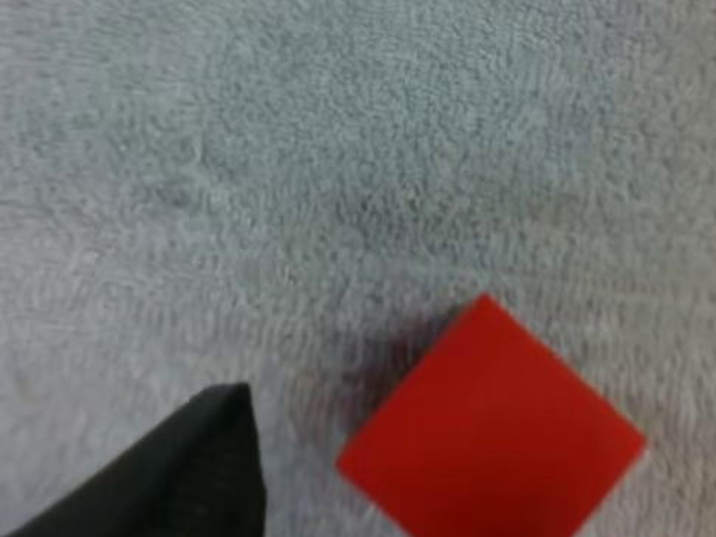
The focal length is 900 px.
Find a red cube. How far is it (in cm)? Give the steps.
Pixel: (493, 450)
Edge pixels: (406, 379), (577, 528)
Apparent span = √((577 - 406)² + (528 - 379)²) = 227 px
True span ≈ 3.8 cm
Distance = focal length · true span / apparent span = 900 · 3.8 / 227 = 15.1 cm
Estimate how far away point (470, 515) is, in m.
0.150
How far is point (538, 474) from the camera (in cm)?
15.2
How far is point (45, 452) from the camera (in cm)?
18.0
